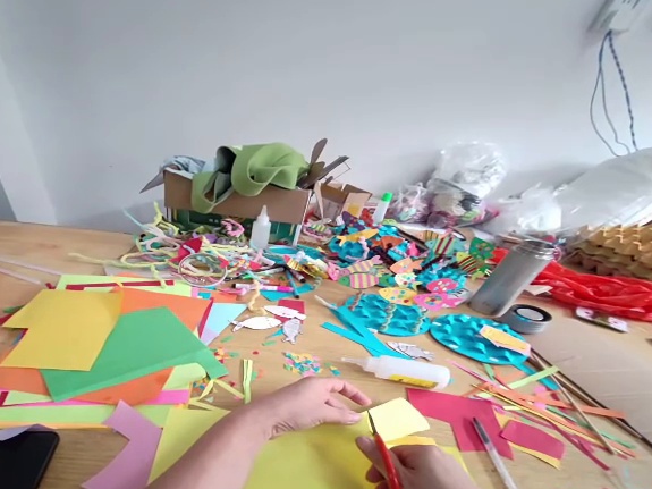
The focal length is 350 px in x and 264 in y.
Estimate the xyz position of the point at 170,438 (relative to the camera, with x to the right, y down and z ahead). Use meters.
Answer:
(-0.155, 0.256, 0.293)

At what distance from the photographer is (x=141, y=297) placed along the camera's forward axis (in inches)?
20.36

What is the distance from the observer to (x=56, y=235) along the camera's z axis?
0.76m

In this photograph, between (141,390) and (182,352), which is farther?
(182,352)

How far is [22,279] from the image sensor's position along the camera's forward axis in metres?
0.53

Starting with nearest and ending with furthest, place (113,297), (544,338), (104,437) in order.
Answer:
(104,437)
(113,297)
(544,338)

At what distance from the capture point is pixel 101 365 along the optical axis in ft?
1.19

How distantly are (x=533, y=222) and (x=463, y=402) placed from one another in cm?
90.5

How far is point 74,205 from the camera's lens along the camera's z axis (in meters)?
1.32

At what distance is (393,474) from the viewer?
0.24 meters

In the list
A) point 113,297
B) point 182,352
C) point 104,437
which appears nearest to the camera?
point 104,437

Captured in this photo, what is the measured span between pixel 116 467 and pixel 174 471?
90 mm

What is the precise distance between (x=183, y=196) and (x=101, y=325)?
1.398ft

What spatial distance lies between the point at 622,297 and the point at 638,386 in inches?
11.14

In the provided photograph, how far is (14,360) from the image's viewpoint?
34.4 centimetres

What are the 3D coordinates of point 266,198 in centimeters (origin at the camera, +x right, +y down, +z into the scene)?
(-13.0, -12.7, 78.9)

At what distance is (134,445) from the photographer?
0.28m

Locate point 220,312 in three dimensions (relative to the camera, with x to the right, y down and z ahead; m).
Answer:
(-0.168, 0.139, 0.533)

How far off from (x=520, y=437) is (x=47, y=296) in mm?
695

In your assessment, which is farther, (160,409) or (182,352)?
(182,352)

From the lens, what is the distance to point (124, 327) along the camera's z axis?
0.43 metres

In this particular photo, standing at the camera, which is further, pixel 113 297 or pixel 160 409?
pixel 113 297

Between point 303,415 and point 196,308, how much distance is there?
31.0 centimetres
